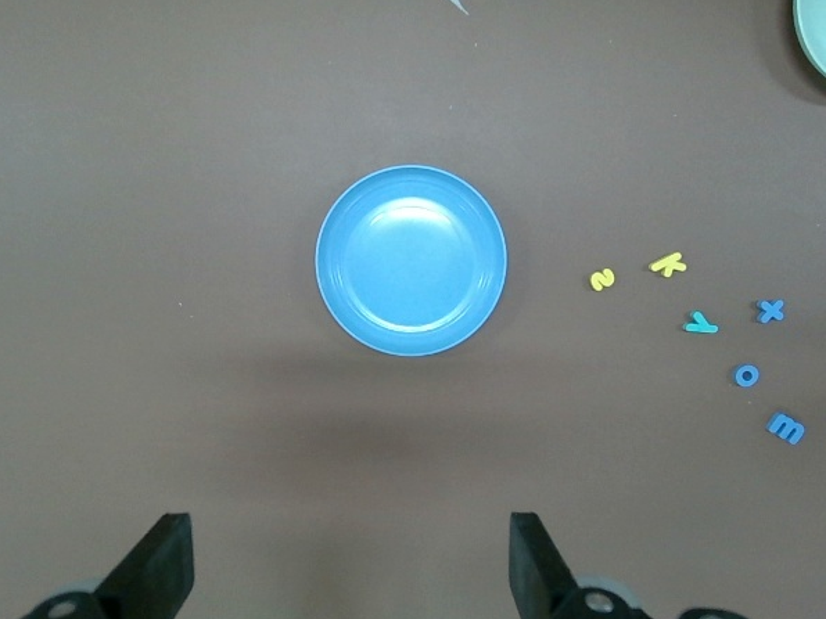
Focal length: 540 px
the blue plate at (412, 243) depth along approach from the fingertips (centimetres): 42
Up or down in image to aim the gripper at the blue plate at (412, 243): up
the blue plate at (412, 243) lateral position vs fingertips (centimetres; count right as positive): +4
